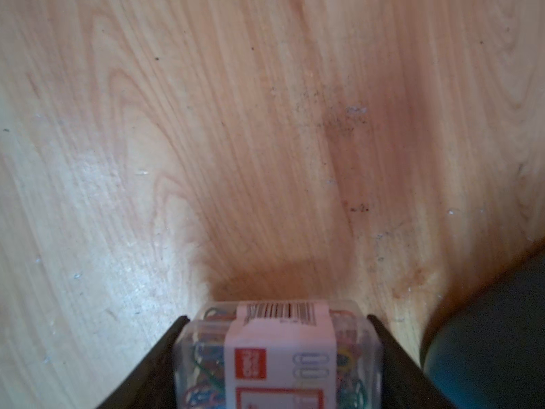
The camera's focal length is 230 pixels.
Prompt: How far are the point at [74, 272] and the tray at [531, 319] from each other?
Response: 23.3 centimetres.

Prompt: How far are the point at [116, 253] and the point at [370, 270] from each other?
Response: 13.3 centimetres.

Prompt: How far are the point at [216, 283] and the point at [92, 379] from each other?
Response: 7.2 centimetres.

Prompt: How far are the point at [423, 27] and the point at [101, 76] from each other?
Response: 15.7 centimetres.

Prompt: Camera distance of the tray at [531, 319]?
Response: 12.2 centimetres.

